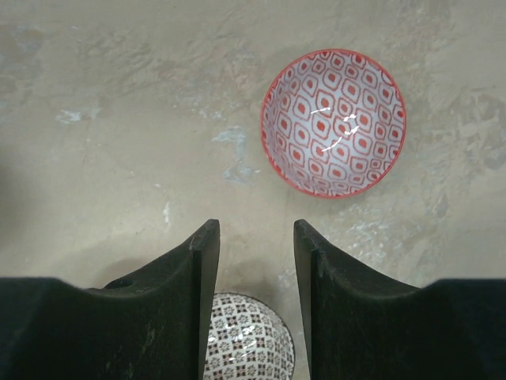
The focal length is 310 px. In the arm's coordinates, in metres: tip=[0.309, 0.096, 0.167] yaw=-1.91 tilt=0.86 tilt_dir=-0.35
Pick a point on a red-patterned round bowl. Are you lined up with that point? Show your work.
Red-patterned round bowl: pixel (334, 123)
Going straight down, the gripper lands at: (255, 204)
Gap right in the picture ≈ 0.075 m
Gap up in the picture ≈ 0.077 m
Picture right, in the arm's axes = (cos(yaw), sin(yaw)) = (cos(-1.91), sin(-1.91)) = (-0.333, -0.943)
Picture up, in the arm's axes = (-sin(yaw), cos(yaw)) = (0.943, -0.333)
Move = gap right × picture right + gap up × picture up = 0.075 × (-0.333, -0.943) + 0.077 × (0.943, -0.333) = (0.048, -0.096) m
New position = tip + move = (0.309, 0.096) + (0.048, -0.096) = (0.357, 0.000) m
Distance to move = √(0.048² + (-0.096)²) = 0.107 m
Lined up (within 0.02 m)? 0.107 ≥ 0.02, so no
